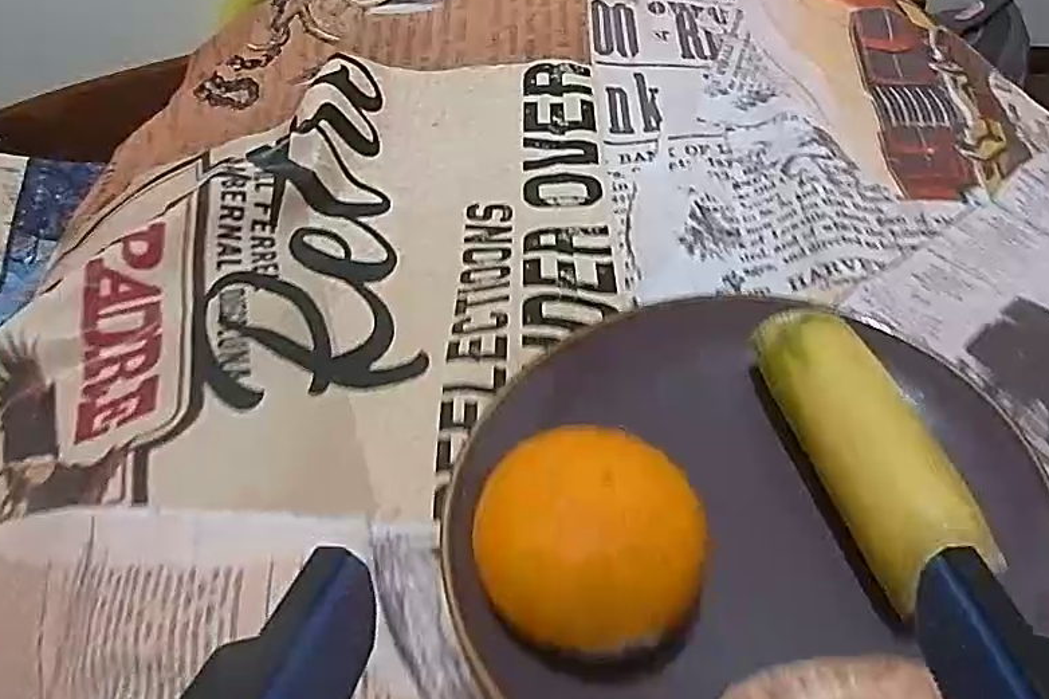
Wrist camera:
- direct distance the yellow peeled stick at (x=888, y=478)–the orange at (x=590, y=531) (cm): 9.2
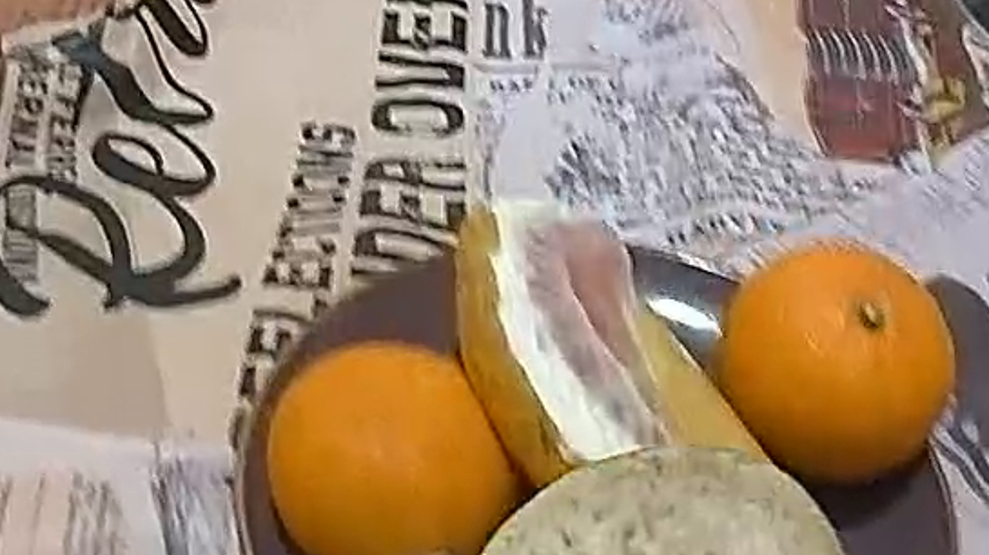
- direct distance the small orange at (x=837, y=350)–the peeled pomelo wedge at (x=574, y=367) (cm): 7.4
